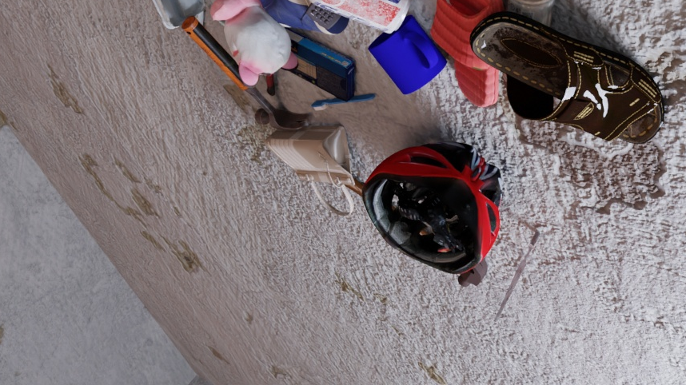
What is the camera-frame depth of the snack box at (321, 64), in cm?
124.9
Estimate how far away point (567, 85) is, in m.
0.830
